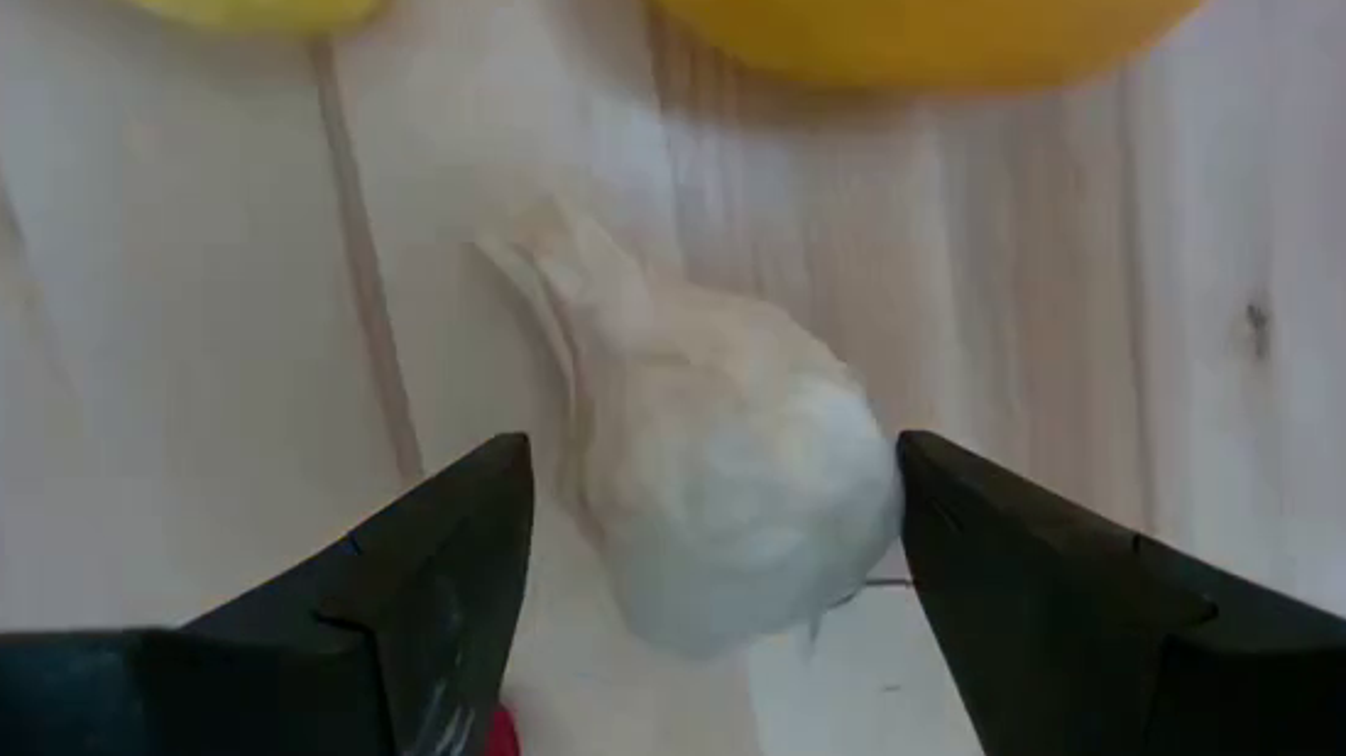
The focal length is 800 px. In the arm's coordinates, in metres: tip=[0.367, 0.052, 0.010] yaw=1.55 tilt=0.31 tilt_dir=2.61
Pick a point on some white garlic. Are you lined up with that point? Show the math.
White garlic: pixel (720, 466)
Going straight down, the gripper lands at: (719, 470)
Error right in the image ~ -0.003 m
Error up in the image ~ 0.004 m
Image right, in the arm's axes = (cos(yaw), sin(yaw)) = (cos(1.55), sin(1.55)) = (0.021, 1.000)
Image up, in the arm's axes = (-sin(yaw), cos(yaw)) = (-1.000, 0.021)
Move = error right * image right + error up * image up = -0.003 * (0.021, 1.000) + 0.004 * (-1.000, 0.021) = (-0.004, -0.003) m
Target = tip + move = (0.367, 0.052) + (-0.004, -0.003) = (0.363, 0.049) m
Distance to move = sqrt((-0.004)**2 + (-0.003)**2) = 0.005 m
Lined up (within 0.02 m)? 0.005 < 0.02, so yes
